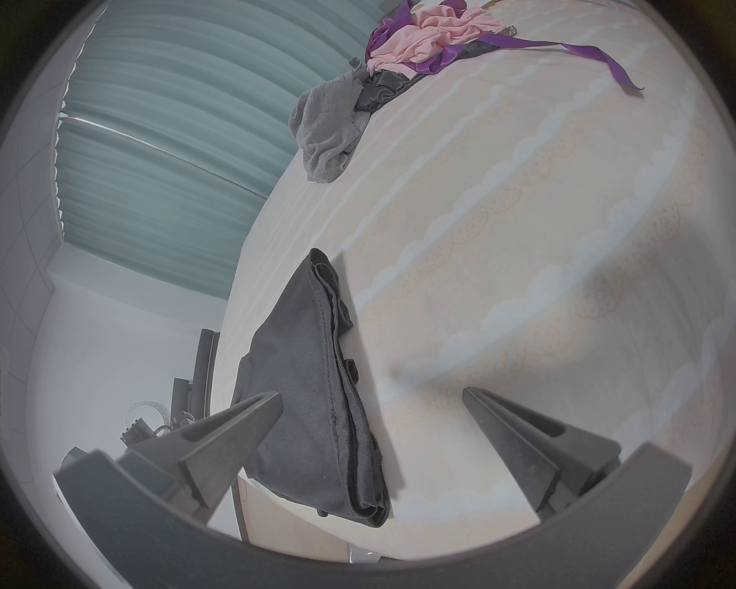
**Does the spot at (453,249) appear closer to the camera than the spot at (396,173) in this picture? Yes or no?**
yes

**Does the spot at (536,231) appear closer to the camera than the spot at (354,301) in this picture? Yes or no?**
yes

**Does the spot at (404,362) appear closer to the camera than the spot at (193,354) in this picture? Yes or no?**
yes

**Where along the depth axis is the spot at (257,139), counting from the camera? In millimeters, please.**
roughly 1068 mm

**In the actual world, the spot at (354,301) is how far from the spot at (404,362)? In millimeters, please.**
roughly 73 mm

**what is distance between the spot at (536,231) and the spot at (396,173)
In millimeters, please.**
roughly 152 mm

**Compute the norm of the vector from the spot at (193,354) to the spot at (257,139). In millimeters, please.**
roughly 2438 mm

